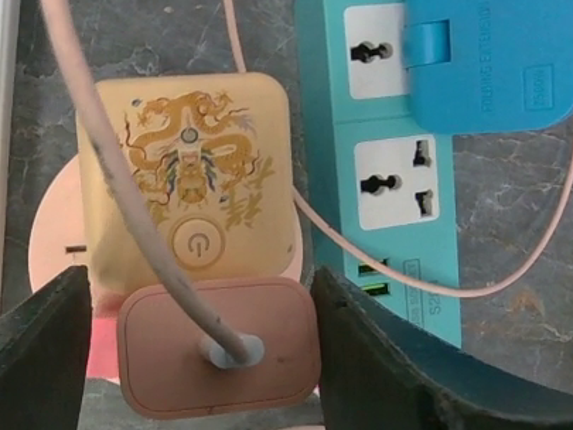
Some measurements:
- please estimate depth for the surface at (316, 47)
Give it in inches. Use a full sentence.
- Looking through the camera, the surface at (316, 47) is about 9.2 inches away.
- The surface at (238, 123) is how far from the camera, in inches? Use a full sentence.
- The depth of the surface at (238, 123) is 6.3 inches.
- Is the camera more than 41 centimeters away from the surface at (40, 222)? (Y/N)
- N
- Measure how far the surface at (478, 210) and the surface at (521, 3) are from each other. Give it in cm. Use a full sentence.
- Taking depth into account, the surface at (478, 210) and the surface at (521, 3) are 10.8 centimeters apart.
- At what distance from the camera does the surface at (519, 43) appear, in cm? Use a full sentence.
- Relative to the camera, the surface at (519, 43) sits at a depth of 20.5 centimeters.
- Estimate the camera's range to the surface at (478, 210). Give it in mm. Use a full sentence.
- In camera coordinates, the surface at (478, 210) has a depth of 289 millimeters.
